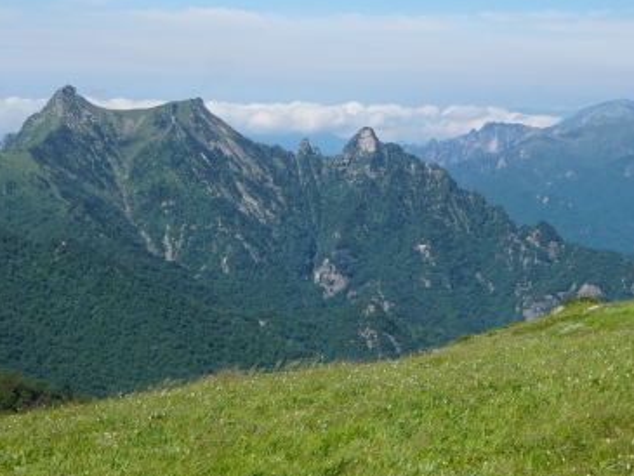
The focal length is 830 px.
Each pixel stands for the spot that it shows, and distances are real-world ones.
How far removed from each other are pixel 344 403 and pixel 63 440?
674cm

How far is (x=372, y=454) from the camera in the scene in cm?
1582

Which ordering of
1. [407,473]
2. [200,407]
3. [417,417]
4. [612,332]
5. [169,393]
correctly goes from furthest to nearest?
1. [612,332]
2. [169,393]
3. [200,407]
4. [417,417]
5. [407,473]

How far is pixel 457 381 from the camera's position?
2230cm

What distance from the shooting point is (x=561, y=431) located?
1564 centimetres

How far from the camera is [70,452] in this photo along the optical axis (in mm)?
18145

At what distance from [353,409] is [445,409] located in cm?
229

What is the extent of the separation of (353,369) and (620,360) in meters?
9.53

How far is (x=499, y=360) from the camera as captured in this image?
2744 cm

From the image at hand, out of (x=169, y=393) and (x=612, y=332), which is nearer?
(x=169, y=393)

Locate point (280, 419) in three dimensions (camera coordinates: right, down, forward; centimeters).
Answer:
(-86, 421, 1931)

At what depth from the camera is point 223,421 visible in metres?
19.9

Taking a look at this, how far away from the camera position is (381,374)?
26229 mm

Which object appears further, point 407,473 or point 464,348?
point 464,348

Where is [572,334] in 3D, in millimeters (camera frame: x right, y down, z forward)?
(11814, 4506, 38867)

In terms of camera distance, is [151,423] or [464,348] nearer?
[151,423]

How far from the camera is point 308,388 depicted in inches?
938

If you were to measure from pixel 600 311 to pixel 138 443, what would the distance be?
121ft

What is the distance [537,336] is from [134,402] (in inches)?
915

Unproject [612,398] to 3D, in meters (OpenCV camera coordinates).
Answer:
(6.21, 3.40, 17.74)

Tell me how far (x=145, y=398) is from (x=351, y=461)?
12746 millimetres

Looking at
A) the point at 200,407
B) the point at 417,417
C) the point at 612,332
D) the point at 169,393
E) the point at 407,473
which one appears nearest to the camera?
the point at 407,473

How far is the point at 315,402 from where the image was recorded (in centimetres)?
2143
